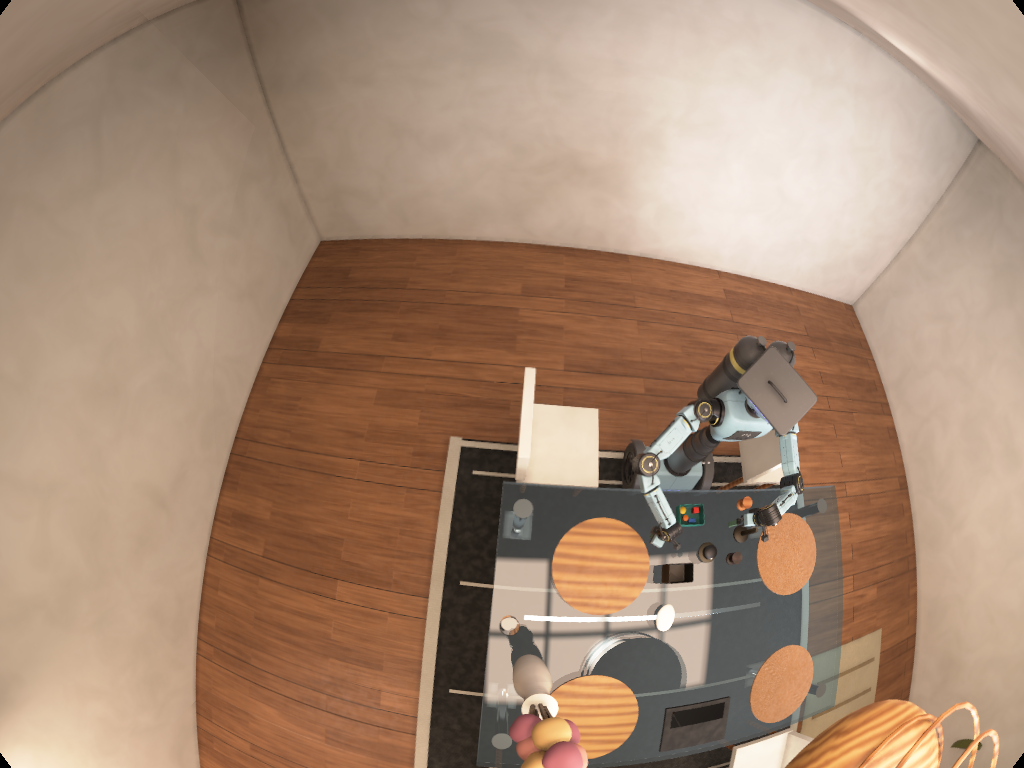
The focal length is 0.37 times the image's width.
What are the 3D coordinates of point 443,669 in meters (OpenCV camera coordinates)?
(-0.413, 1.720, 1.817)

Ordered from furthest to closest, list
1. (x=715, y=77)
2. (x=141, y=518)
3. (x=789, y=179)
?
1. (x=789, y=179)
2. (x=715, y=77)
3. (x=141, y=518)

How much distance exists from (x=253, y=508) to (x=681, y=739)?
298.5 cm

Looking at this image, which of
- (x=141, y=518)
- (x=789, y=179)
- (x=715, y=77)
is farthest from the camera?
(x=789, y=179)

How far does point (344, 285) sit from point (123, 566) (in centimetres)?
291.9

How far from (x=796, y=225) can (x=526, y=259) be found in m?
2.69

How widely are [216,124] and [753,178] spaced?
13.637ft

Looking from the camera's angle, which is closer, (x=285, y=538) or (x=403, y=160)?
(x=285, y=538)

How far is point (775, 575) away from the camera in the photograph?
1412 mm

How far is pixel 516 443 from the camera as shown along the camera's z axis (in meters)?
2.52

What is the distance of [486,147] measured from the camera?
257.4 centimetres

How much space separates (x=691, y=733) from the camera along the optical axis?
1061 mm

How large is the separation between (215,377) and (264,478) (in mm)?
840

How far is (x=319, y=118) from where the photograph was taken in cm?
226.5

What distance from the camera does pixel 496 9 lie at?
5.153 ft

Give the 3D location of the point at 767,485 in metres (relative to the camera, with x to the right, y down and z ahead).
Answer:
(1.791, 0.711, 2.184)

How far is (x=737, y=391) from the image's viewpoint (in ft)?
4.61

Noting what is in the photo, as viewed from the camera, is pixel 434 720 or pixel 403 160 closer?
pixel 434 720

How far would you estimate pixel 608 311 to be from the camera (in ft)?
10.15

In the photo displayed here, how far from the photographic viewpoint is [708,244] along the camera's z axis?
3.15 metres

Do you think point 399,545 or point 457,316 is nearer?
point 399,545

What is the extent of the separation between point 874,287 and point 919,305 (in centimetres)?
76.2

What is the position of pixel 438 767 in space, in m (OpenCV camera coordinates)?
(-0.457, 2.383, 1.468)
